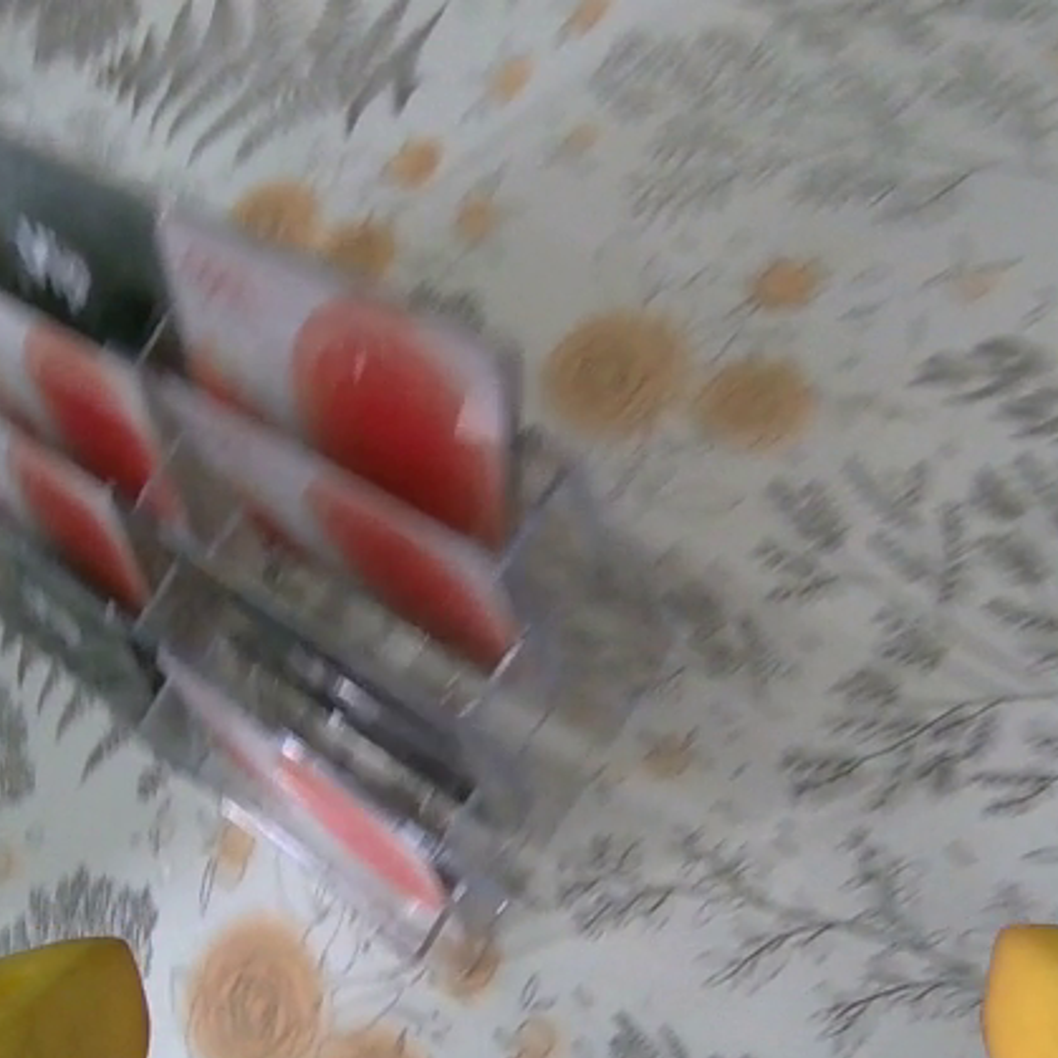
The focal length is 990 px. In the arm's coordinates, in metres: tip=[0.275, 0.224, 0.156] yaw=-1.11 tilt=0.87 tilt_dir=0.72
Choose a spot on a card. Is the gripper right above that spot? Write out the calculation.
Card: at (385, 390)
Going straight down, the gripper lands at: (747, 995)
Offset right in the picture ≈ -0.041 m
Offset up in the picture ≈ 0.097 m
Picture right, in the arm's axes = (cos(yaw), sin(yaw)) = (cos(-1.11), sin(-1.11)) = (0.445, -0.896)
Picture up, in the arm's axes = (-sin(yaw), cos(yaw)) = (0.896, 0.445)
Move = offset right × picture right + offset up × picture up = -0.041 × (0.445, -0.896) + 0.097 × (0.896, 0.445) = (0.069, 0.080) m
New position = tip + move = (0.275, 0.224) + (0.069, 0.080) = (0.344, 0.304) m
Length of the move = √(0.069² + 0.080²) = 0.106 m
Lined up (within 0.02 m)? 0.106 ≥ 0.02, so no
